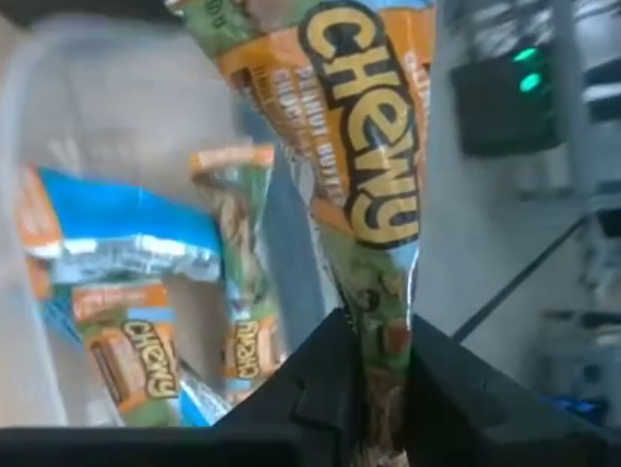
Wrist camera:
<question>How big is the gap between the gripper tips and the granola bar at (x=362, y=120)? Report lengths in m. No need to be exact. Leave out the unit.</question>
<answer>0.05</answer>
